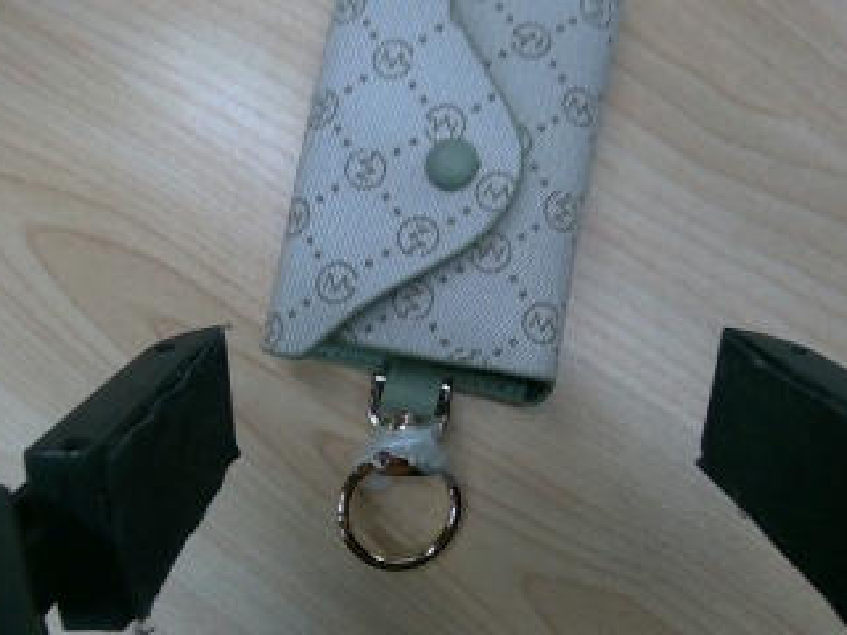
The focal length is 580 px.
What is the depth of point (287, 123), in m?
0.144
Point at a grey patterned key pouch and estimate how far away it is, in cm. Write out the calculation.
Position in the image: (448, 186)
Opposite edges: (286, 246), (565, 295)
Apparent span = sqrt((565 - 286)**2 + (295 - 246)**2) = 283 px
Actual span ~ 5.9 cm
Distance = focal length * actual span / apparent span = 580 * 5.9 / 283 = 12.1 cm
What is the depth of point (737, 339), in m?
0.086
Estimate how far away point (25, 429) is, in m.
0.138
